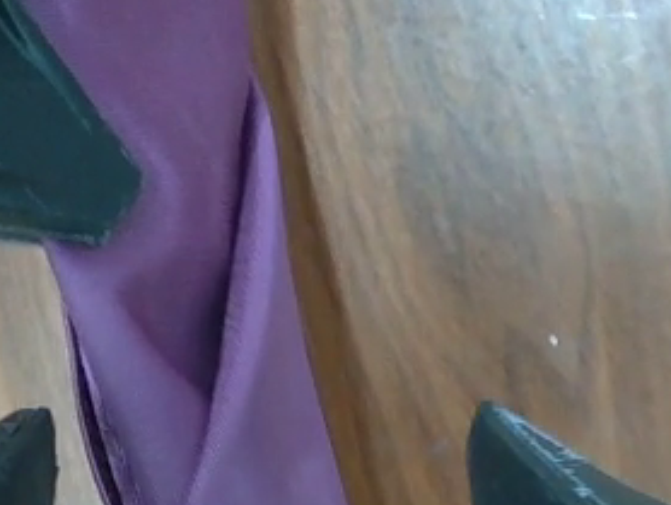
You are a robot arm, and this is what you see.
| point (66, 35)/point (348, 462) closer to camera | point (66, 35) |
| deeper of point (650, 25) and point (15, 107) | point (650, 25) |
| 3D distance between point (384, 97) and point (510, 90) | 2.8 cm |
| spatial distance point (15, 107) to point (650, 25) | 14.2 cm |
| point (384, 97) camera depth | 22.5 cm |
